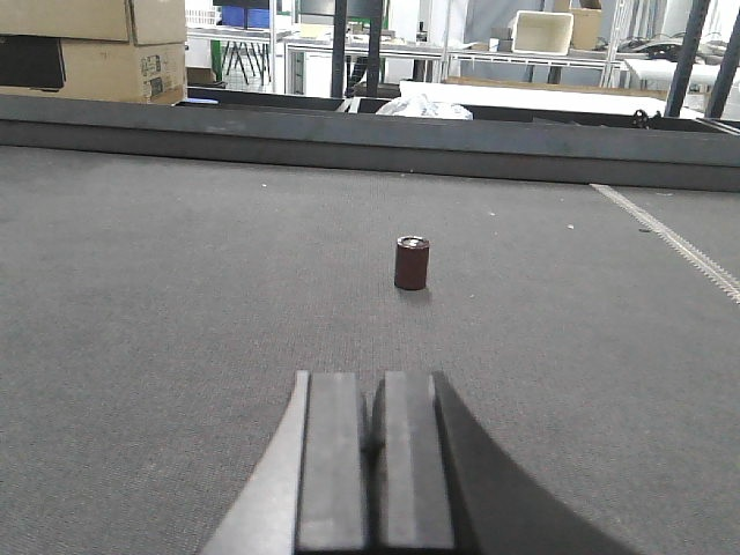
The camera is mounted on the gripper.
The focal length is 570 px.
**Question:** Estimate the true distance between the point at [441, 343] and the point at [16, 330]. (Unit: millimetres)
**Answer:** They're about 323 millimetres apart.

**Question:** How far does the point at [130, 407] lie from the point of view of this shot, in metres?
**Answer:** Roughly 0.359 metres from the viewpoint.

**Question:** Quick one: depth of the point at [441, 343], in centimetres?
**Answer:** Roughly 45.1 centimetres from the viewpoint.

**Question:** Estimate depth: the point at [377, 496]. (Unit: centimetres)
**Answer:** 8.3 centimetres.

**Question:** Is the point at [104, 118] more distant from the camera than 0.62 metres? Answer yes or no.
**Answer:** Yes.

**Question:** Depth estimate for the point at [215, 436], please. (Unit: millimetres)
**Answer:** Estimated at 339 millimetres.

